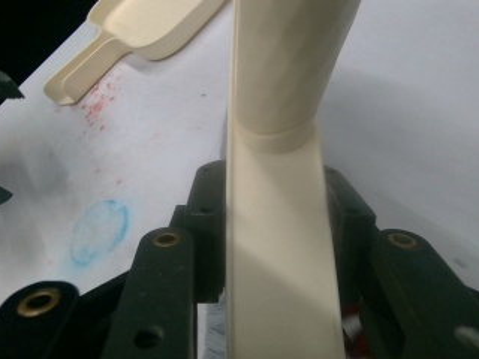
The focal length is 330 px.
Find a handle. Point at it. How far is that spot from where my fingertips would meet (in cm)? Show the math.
Where the fingertips would meet: at (264, 198), depth ~ 11.2 cm
Handle: at (75, 78), depth ~ 29.9 cm
Forward = object depth - fingertip depth = 29.9 - 11.2 = 18.7 cm
Right of the fingertips ~ -16.0 cm
Down from the fingertips ~ -10.0 cm
Total distance = sqrt(forward**2 + right**2 + down**2) = sqrt(18.7**2 + (-16.0)**2 + (-10.0)**2) = 26.6 cm
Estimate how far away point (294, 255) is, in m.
0.080
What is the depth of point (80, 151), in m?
0.266
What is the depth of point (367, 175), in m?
0.150
